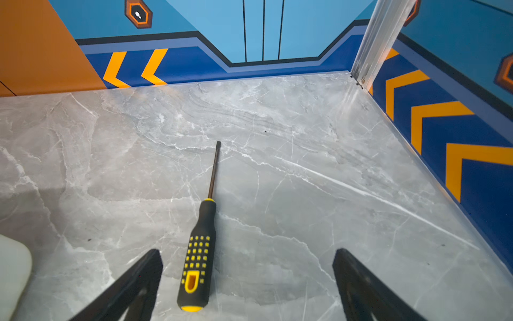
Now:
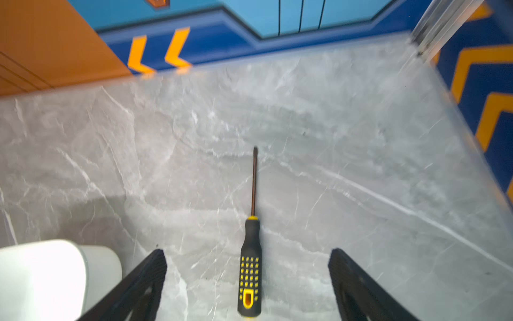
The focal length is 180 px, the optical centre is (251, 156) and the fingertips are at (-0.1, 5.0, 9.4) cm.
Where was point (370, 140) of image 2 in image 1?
[324, 136]
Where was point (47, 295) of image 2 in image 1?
out of view
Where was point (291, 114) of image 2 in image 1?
[255, 117]
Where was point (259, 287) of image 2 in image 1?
[206, 271]
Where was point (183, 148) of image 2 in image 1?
[144, 143]
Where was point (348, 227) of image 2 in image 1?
[308, 209]
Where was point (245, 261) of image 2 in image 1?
[193, 241]
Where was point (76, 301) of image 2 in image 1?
out of view
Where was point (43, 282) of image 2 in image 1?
out of view
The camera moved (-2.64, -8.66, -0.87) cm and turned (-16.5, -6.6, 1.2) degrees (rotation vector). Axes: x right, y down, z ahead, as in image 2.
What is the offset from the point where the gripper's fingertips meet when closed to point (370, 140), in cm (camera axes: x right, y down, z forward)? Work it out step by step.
In image 1: (324, 136)
Lens distortion: small
With the camera's turn undone = (324, 136) rotated by (16.5, 6.6, -1.2) degrees = (356, 75)
Shift in y = 75 − 140 = -65 px
Pixels from centre = 75 − 156 = -81 px
Depth = (focal length × move down − pixels from centre × move ahead) ÷ shift = (180 × (-8.66) − (-81) × (-0.87)) ÷ (-65) = (-1558.8 − 70.47) ÷ (-65) = -1629.27 ÷ (-65) = 25.1 cm
Right of the camera = (x − centre x) × depth ÷ focal length = (370 − 251) × 25.1 ÷ 180 = 16.6 cm
Down from the camera = (y − centre y) × depth ÷ focal length = (140 − 156) × 25.1 ÷ 180 = -2.2 cm
From the fingertips = (right, down, depth) − fingertips = (16.6, -2.2, 25.1) − (-0.1, 5.0, 9.4) = (16.7, -7.2, 15.7) cm
Between the fingers? no
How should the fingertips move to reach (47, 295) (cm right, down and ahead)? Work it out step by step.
In image 1: out of view, so can't triangulate
Estimated depth ≈ 18.1 cm
Right of the camera ≈ -20.6 cm
Down from the camera ≈ 13.2 cm
From the fingertips = (right, down, depth) − fingertips = (-20.6, 13.2, 18.1) − (-0.1, 5.0, 9.4) = (-20.5, 8.2, 8.7) cm
Between the fingers? no
